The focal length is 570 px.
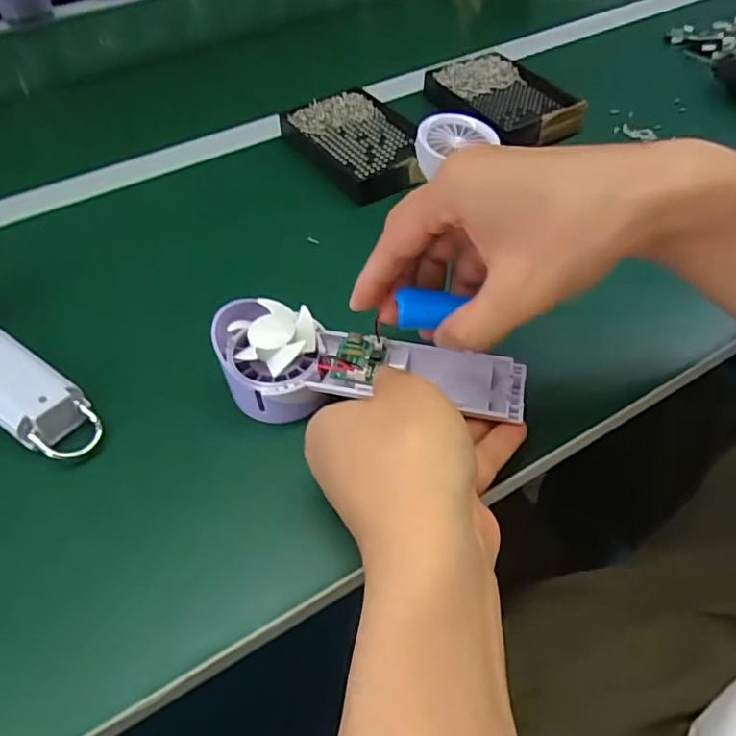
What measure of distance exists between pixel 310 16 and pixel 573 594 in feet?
3.278

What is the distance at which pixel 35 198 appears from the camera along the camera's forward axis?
0.496 m

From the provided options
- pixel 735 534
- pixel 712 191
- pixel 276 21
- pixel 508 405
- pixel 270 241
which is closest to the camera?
pixel 712 191

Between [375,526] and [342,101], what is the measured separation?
44.9 cm

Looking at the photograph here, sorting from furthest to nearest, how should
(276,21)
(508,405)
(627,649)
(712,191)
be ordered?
(276,21)
(627,649)
(508,405)
(712,191)

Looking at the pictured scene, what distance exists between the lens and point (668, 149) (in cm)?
24.6

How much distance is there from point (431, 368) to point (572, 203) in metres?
0.129

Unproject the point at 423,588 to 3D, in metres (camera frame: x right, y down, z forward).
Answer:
(0.018, 0.072, 0.185)

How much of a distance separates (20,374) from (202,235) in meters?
0.238

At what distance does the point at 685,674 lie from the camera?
35.2cm

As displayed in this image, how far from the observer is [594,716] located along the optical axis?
0.343 m

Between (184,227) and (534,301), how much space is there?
0.370 m

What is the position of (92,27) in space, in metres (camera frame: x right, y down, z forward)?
(-0.387, -0.478, 0.794)

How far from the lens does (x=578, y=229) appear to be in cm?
22.8

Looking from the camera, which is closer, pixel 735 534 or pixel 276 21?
pixel 735 534

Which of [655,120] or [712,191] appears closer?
[712,191]

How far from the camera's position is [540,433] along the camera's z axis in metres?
0.319

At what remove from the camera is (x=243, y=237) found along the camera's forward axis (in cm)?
51.9

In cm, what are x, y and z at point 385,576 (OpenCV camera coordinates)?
(0.6, 7.0, 19.0)

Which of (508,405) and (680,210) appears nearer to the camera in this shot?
(680,210)

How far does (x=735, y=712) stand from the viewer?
0.299 meters

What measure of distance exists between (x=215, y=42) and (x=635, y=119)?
0.690 metres

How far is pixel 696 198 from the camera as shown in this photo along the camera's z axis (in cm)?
22.9
